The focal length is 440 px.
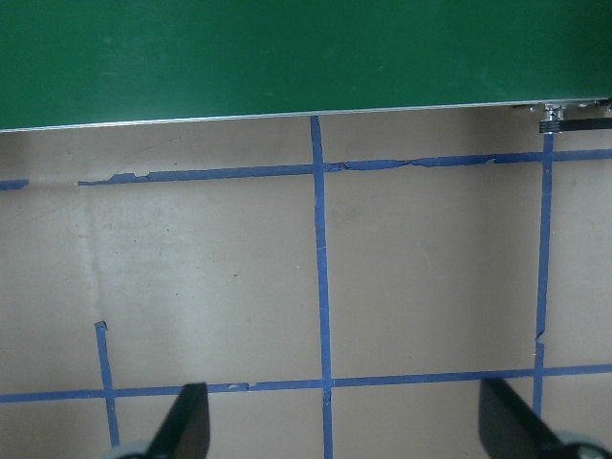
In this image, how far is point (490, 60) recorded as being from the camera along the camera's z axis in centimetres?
37.8

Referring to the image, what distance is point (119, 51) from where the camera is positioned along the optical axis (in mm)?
374

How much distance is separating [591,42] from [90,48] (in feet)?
1.40

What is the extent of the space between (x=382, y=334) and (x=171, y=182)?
0.28 meters

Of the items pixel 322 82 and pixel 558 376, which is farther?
pixel 558 376

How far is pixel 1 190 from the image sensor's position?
465 mm

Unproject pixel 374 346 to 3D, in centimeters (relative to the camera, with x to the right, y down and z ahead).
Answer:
(7.2, 13.2, 49.5)

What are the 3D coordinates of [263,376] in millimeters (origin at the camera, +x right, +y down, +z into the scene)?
(-53, 167, 500)

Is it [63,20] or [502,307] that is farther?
[502,307]

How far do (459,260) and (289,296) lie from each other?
189mm

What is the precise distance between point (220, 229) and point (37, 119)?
193mm

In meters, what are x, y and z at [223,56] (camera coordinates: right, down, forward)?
(-0.074, -0.146, 0.376)

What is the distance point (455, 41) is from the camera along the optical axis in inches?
14.81

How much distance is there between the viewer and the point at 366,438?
514mm

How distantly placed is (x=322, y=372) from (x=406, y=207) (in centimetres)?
20.7

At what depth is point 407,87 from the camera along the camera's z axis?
14.96 inches

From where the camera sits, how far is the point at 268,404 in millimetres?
506

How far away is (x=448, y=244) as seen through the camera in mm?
477

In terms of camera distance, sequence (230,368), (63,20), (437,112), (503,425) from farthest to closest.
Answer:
(230,368) → (437,112) → (63,20) → (503,425)

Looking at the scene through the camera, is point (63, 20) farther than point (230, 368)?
No

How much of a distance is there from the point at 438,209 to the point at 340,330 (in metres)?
0.17

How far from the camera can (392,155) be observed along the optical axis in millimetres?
461

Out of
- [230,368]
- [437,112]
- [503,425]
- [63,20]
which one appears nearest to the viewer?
[503,425]
